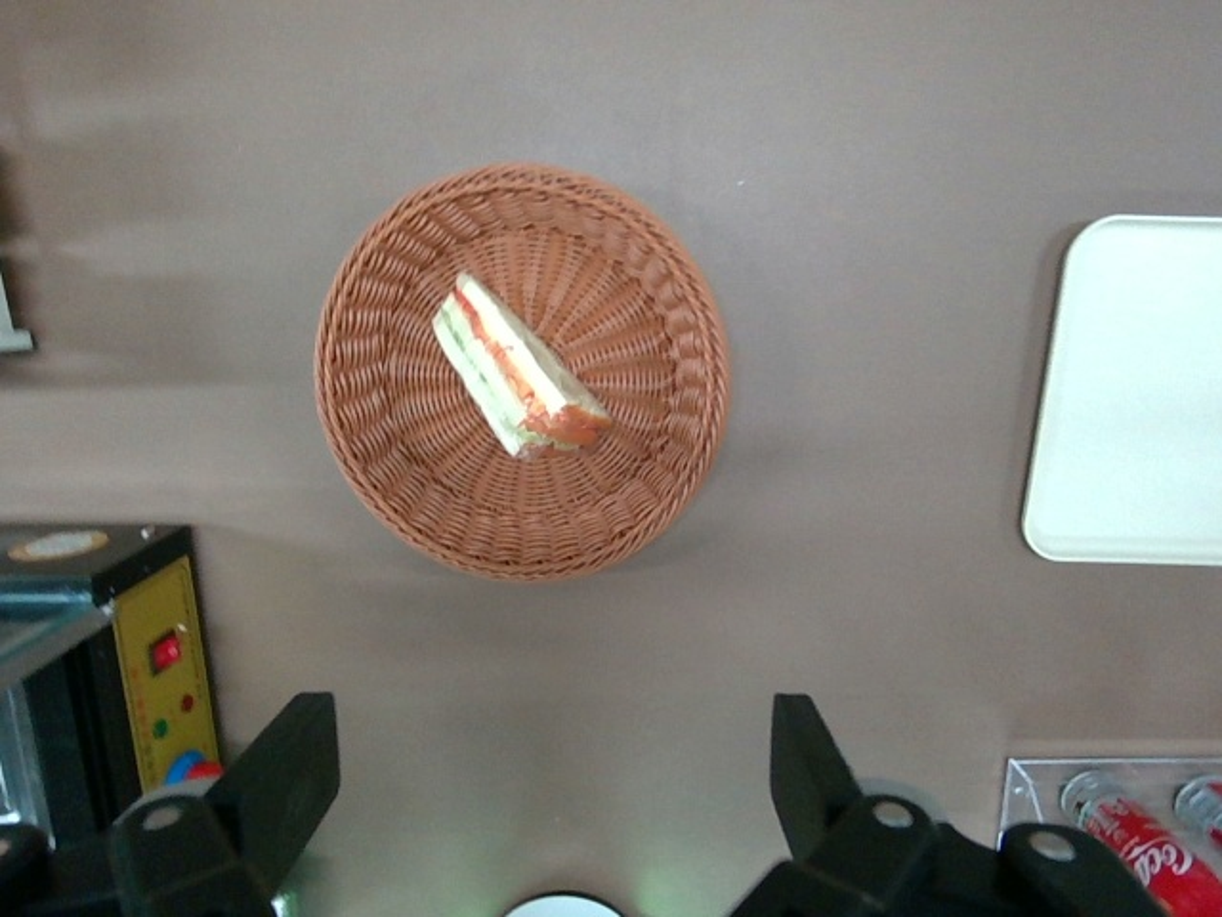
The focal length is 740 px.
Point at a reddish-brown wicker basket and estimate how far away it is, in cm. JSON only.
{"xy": [382, 461], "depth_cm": 56.0}
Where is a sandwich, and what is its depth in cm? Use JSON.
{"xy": [514, 367], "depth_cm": 47.2}
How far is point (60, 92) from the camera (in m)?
0.530
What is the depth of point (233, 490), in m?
0.599
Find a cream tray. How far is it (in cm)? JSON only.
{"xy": [1135, 390], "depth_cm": 56.6}
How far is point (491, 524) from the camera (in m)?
0.579
